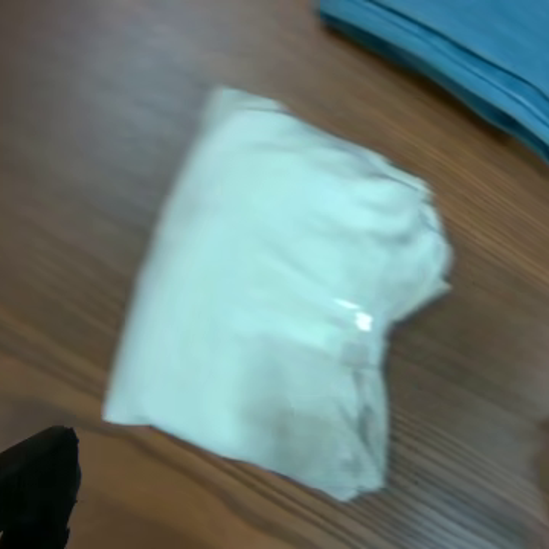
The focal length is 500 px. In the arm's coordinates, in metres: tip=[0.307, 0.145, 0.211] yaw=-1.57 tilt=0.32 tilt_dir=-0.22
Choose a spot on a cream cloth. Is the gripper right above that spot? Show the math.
Cream cloth: at (282, 343)
Where the gripper would land: (297, 295)
Gap right in the image ≈ -0.007 m
Gap up in the image ≈ -0.026 m
Image right, in the arm's axes = (cos(yaw), sin(yaw)) = (cos(-1.57), sin(-1.57)) = (0.001, -1.000)
Image up, in the arm's axes = (-sin(yaw), cos(yaw)) = (1.000, 0.001)
Move = gap right * image right + gap up * image up = -0.007 * (0.001, -1.000) + (-0.026) * (1.000, 0.001) = (-0.026, 0.007) m
New position = tip + move = (0.307, 0.145) + (-0.026, 0.007) = (0.281, 0.152) m
Length of the move = sqrt((-0.026)^2 + 0.007^2) = 0.027 m
Lined up (within 0.02 m)? 0.027 >= 0.02, so no
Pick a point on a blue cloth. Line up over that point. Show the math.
Blue cloth: at (504, 54)
Where the gripper would land: (297, 295)
Gap right in the image ≈ 0.110 m
Gap up in the image ≈ 0.127 m
Image right, in the arm's axes = (cos(yaw), sin(yaw)) = (cos(-1.57), sin(-1.57)) = (0.001, -1.000)
Image up, in the arm's axes = (-sin(yaw), cos(yaw)) = (1.000, 0.001)
Move = gap right * image right + gap up * image up = 0.110 * (0.001, -1.000) + 0.127 * (1.000, 0.001) = (0.127, -0.110) m
New position = tip + move = (0.307, 0.145) + (0.127, -0.110) = (0.434, 0.035) m
Length of the move = sqrt(0.127^2 + (-0.110)^2) = 0.168 m
Lined up before moving (within 0.02 m)? 0.168 >= 0.02, so no
